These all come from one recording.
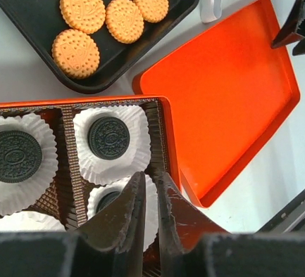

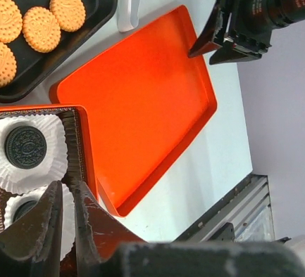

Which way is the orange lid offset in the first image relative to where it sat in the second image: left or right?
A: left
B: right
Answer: B
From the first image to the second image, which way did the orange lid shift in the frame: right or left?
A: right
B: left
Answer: B
